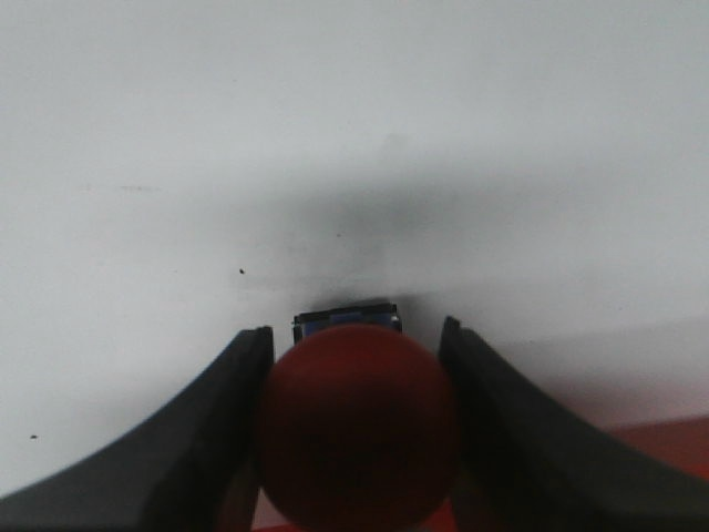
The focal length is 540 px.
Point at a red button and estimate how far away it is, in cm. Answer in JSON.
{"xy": [357, 439], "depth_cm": 9.4}
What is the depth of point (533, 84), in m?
0.183
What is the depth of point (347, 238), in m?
0.179
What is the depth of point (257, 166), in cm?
17.8
